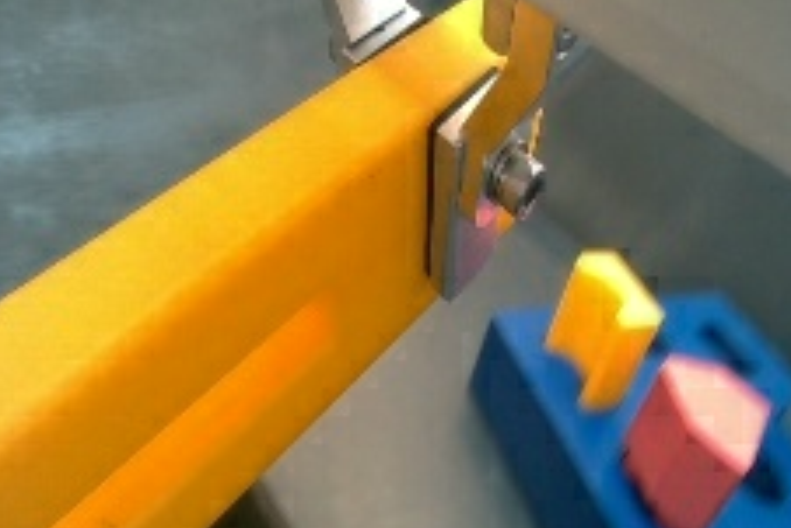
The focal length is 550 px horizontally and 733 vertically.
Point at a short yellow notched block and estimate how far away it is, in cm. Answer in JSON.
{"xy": [607, 319], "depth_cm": 32.4}
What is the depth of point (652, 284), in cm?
51.2
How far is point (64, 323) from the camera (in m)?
0.078
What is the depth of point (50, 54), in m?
0.348
